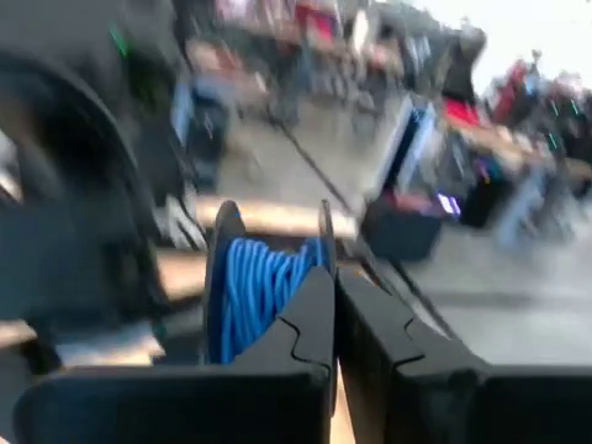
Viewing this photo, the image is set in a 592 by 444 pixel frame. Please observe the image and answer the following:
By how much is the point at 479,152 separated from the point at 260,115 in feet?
7.078

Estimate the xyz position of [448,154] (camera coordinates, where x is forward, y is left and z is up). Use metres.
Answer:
(3.385, -1.298, 0.574)

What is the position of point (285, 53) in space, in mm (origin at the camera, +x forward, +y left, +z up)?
(3909, 102, 1664)

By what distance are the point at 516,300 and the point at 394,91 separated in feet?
9.309

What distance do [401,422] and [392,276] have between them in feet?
7.472

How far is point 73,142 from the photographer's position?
13.7cm

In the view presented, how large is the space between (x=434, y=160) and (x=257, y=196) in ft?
5.829

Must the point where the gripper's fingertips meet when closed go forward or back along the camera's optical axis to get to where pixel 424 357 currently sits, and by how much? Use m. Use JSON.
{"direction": "back", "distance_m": 0.049}

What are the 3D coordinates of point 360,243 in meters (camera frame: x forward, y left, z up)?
(0.736, -0.119, -0.039)

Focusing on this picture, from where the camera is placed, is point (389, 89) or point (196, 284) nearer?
point (196, 284)

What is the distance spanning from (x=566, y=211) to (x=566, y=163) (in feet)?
2.492

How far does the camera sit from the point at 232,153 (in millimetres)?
3203

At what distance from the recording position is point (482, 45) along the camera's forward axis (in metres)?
3.273

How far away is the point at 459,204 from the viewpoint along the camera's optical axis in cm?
318.1

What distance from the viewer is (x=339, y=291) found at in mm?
89

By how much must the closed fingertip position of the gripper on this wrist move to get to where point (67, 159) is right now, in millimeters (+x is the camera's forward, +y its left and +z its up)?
(28, 89, 39)

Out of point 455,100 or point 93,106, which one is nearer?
point 93,106

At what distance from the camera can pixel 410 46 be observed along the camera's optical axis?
13.773 ft

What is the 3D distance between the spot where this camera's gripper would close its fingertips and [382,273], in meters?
0.589

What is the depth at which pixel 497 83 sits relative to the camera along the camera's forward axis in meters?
3.347

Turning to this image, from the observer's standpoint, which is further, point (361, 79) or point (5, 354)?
point (361, 79)

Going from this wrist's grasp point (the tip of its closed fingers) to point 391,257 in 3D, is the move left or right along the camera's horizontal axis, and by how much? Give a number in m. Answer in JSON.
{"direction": "right", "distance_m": 0.549}

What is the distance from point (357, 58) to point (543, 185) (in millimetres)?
2313

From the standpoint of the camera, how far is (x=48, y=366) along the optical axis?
0.158 meters

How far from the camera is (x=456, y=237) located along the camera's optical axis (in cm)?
300.5

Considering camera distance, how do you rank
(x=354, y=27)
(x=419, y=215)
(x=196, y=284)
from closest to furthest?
(x=196, y=284), (x=419, y=215), (x=354, y=27)

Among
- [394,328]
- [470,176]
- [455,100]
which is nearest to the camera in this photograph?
[394,328]
